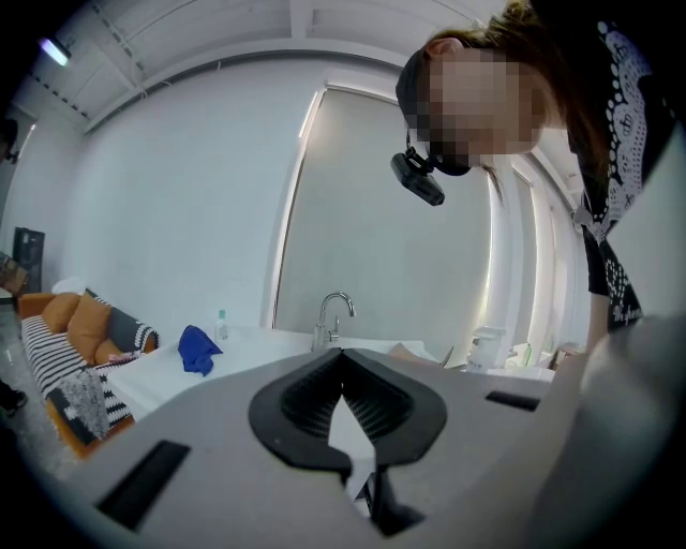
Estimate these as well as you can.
If I'm looking through this camera, how far away is the spot at pixel x=195, y=232, in m? Return JSON.

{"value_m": 0.608}

What's the distance from my viewpoint to the faucet located at x=319, y=336, in m? Return JSON.

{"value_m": 0.608}

I'd like the distance from the camera to the spot at pixel x=228, y=177. Answer in m. Return JSON.

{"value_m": 0.631}

Not the pixel distance, the real one: how far is the faucet located at x=319, y=336 from the spot at pixel x=403, y=268, in m? Return JSON.

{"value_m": 0.615}

What depth does the camera see the spot at pixel x=468, y=225 at, in m? Return JSON.

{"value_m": 1.007}

What depth does the camera see the spot at pixel x=316, y=237 at, in m? Return JSON.

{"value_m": 0.856}

